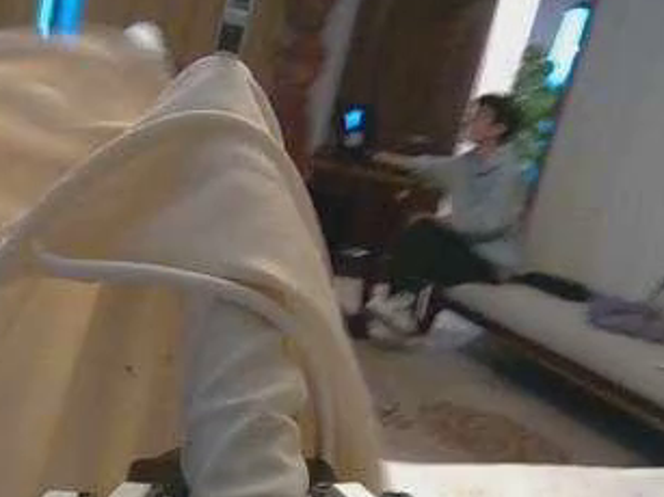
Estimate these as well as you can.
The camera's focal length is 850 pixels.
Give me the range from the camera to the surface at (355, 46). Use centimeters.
about 513.5 centimeters
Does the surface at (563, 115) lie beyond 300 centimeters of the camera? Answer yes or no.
yes
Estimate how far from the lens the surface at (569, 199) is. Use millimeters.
about 4714 millimeters
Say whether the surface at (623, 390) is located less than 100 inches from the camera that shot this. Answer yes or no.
no
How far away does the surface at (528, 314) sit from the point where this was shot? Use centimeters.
about 385.5 centimeters
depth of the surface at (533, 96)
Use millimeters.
about 5092 millimeters
